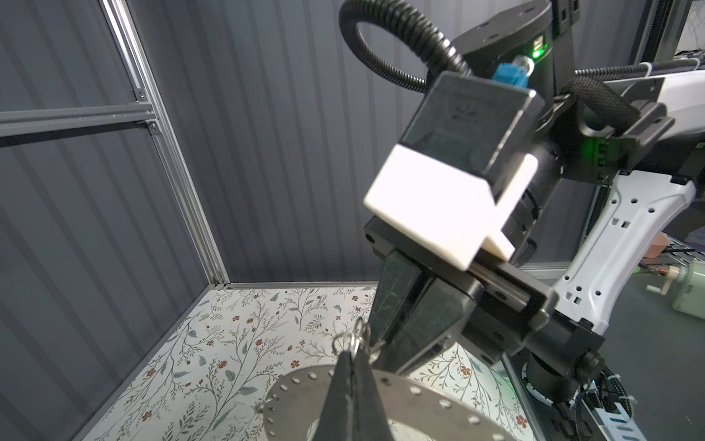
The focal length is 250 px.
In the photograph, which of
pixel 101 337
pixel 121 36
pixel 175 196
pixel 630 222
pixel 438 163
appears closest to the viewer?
pixel 438 163

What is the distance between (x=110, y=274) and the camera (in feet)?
1.641

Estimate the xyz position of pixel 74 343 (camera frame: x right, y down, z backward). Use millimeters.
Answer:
(-488, 202, -439)

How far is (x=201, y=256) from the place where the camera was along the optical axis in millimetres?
739

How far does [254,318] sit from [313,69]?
0.543 metres

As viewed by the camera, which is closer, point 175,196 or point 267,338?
point 267,338

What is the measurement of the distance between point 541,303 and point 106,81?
74.9 centimetres

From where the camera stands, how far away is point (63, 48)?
1.415ft

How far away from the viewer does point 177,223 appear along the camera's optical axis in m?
0.662

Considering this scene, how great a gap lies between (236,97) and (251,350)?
0.519 metres

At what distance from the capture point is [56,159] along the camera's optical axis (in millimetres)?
423

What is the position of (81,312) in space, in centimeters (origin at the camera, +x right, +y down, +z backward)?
(-48.7, 15.3, -44.9)

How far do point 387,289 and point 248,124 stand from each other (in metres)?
0.584

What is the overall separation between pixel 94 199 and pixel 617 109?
0.729 m

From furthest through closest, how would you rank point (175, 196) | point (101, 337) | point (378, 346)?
1. point (175, 196)
2. point (101, 337)
3. point (378, 346)

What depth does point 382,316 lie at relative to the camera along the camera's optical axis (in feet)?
0.428

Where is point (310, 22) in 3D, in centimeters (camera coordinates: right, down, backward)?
(-8.3, -36.5, -49.7)

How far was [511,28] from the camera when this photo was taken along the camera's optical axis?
0.121 m

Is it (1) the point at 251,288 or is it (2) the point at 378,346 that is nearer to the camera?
(2) the point at 378,346

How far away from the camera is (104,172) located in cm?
49.4

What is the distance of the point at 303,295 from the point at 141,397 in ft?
1.146

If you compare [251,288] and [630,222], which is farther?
[251,288]

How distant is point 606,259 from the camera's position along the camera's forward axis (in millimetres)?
313
